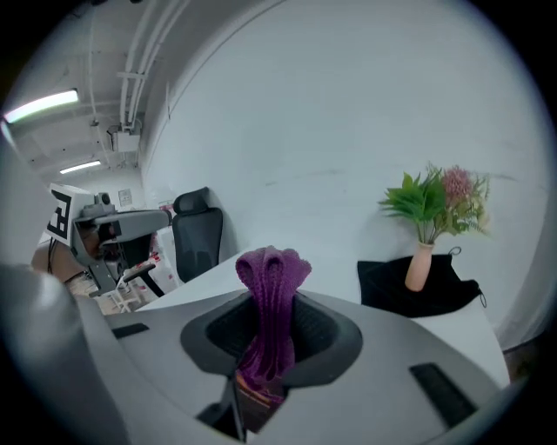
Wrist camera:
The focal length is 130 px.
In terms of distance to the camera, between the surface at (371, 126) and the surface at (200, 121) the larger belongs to the surface at (200, 121).
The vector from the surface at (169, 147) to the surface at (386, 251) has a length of one hundred ninety-eight centimetres.
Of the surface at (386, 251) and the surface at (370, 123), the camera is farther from the surface at (386, 251).
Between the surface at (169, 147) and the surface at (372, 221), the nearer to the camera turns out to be the surface at (372, 221).
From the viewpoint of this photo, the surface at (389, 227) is thirty-four centimetres away.
